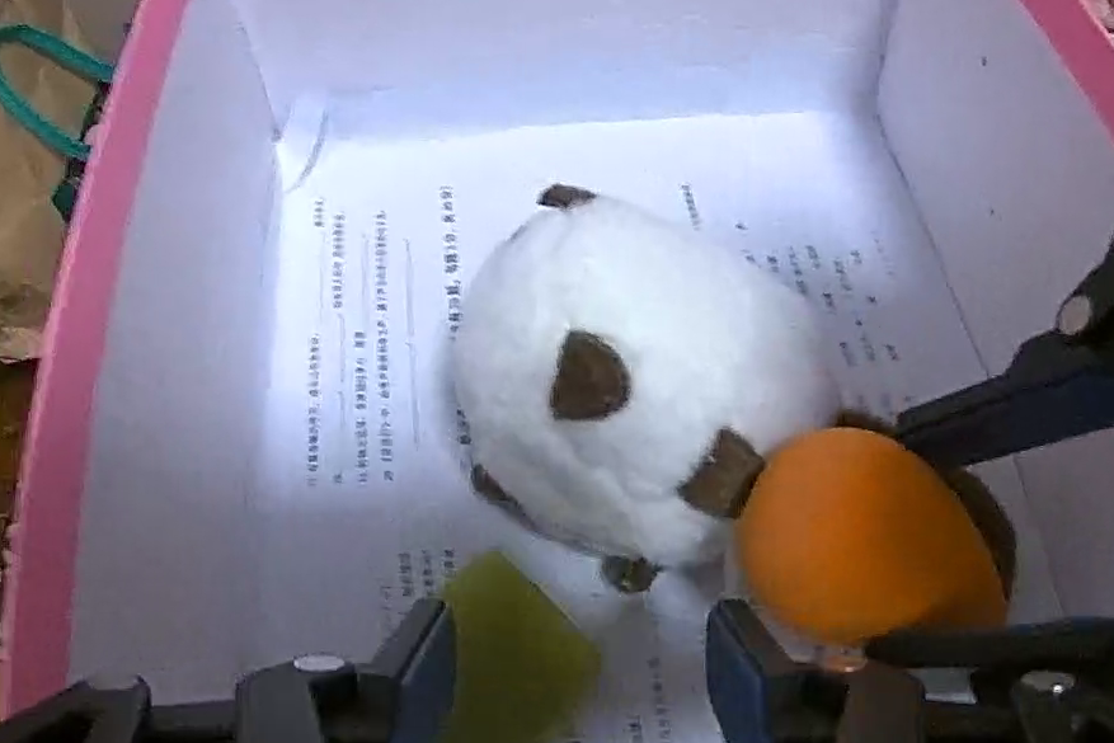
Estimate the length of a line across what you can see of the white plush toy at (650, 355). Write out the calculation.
Actual size ~ 7.1 cm
Endpoints: (535, 526), (723, 249)
Apparent size = sqrt((723 - 535)**2 + (526 - 249)**2) = 335 px
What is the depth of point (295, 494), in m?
0.237
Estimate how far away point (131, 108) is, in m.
0.168
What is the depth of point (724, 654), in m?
0.137
